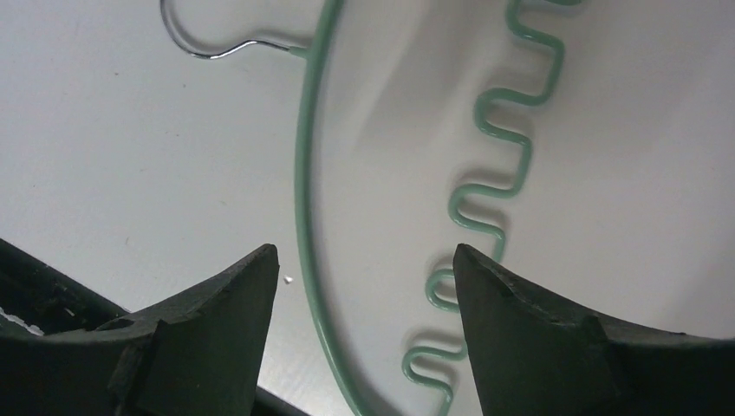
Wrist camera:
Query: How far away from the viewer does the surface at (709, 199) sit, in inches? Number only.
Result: 7.4
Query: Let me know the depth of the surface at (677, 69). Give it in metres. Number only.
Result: 0.177
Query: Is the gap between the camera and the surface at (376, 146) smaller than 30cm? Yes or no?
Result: yes
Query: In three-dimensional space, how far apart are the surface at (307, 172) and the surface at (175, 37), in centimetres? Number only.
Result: 9.6
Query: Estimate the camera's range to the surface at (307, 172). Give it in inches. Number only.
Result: 7.8
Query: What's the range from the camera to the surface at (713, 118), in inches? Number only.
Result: 7.1
